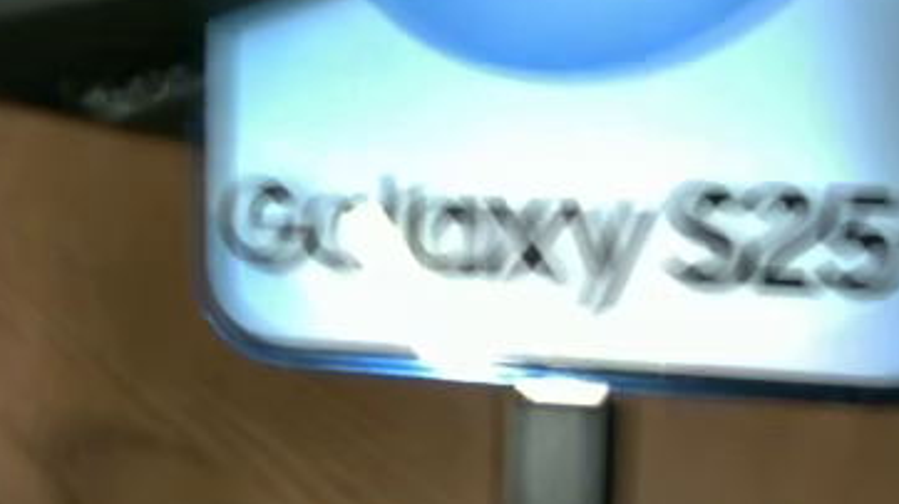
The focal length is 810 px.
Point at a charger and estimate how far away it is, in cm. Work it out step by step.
Position in the image: (560, 487)
Opposite edges: (504, 498), (610, 503)
Apparent span = √((610 - 504)² + (503 - 498)²) = 106 px
Physical span ≈ 1.1 cm
Distance = focal length × physical span / apparent span = 810 × 1.1 / 106 = 8.4 cm
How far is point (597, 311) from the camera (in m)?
0.069
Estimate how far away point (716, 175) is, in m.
0.066
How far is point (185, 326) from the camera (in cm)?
37.1
